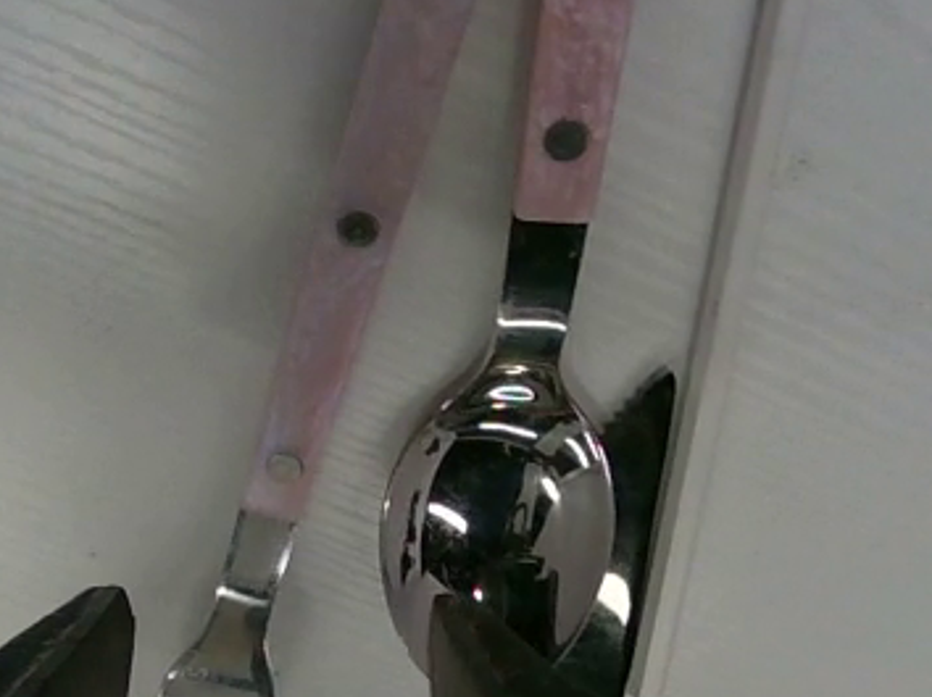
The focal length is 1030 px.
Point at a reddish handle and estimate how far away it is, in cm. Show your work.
Location: (567, 85)
Endpoints: (538, 24), (624, 39)
Apparent size = √((624 − 538)² + (39 − 24)²) = 87 px
True size ≈ 1.1 cm
Distance = focal length × true size ÷ apparent size = 1030 × 1.1 ÷ 87 = 13.0 cm
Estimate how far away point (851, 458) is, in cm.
18.8
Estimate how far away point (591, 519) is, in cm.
18.4
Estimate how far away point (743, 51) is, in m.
0.141
